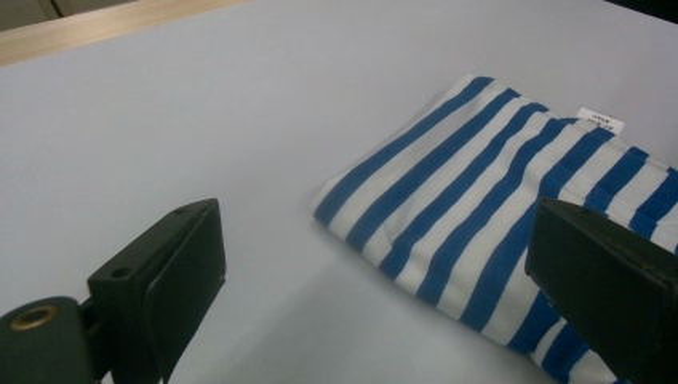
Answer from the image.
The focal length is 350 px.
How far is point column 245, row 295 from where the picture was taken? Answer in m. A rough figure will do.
0.14 m
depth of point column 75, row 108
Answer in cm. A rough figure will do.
20 cm
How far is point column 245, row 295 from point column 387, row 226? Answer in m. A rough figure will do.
0.07 m
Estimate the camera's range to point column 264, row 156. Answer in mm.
190 mm
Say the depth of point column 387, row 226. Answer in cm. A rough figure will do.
16 cm
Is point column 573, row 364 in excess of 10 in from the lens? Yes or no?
No
